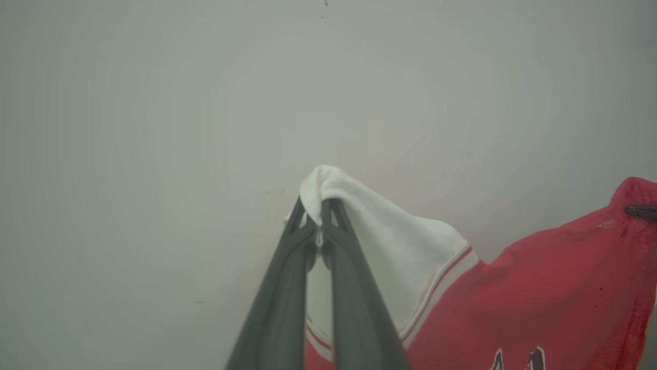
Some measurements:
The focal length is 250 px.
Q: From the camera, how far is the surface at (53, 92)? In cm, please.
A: Its depth is about 23.4cm.
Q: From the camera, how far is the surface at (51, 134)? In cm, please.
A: Its depth is about 23.2cm.
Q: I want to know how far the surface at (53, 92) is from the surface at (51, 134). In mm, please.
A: Around 43mm.
